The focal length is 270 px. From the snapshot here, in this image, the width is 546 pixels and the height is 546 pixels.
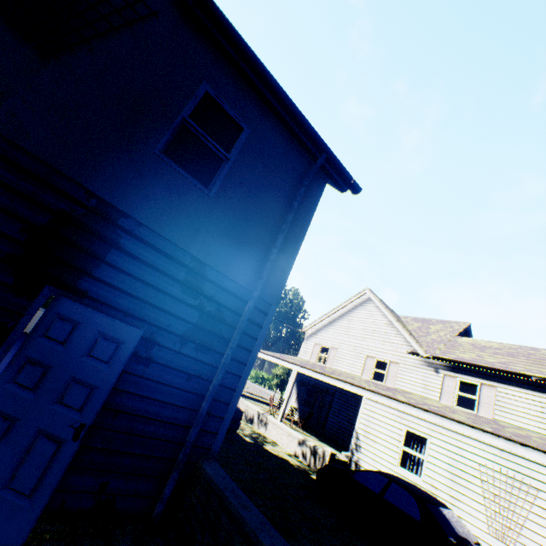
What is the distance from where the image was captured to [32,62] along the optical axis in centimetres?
313

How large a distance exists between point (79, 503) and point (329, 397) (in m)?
19.0

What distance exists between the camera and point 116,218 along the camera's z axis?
362 cm

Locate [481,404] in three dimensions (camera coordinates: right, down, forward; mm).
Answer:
(10583, 6688, 13852)

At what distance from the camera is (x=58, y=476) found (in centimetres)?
272

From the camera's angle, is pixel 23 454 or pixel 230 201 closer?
pixel 23 454

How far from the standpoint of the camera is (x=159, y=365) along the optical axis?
154 inches

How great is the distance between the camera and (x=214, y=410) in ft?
14.5

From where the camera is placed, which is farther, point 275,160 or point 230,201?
point 275,160

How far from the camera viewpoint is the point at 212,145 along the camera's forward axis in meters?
4.54

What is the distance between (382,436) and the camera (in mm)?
11758

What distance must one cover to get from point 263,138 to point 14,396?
5140mm

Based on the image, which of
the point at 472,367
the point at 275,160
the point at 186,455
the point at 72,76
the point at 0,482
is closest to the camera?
the point at 0,482

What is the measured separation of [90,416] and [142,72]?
4473 millimetres

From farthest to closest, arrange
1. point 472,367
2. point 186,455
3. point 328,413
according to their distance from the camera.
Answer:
point 328,413
point 472,367
point 186,455

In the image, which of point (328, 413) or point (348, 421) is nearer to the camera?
point (348, 421)

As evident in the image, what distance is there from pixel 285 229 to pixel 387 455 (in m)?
11.2

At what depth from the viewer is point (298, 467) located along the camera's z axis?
10852mm

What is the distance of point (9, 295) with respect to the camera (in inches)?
117

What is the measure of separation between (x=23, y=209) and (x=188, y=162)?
10.0 metres

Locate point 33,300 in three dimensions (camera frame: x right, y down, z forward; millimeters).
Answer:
(-2712, 314, 3094)

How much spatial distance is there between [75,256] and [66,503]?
2941 millimetres

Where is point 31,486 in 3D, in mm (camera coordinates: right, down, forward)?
(-2364, 2096, 2678)
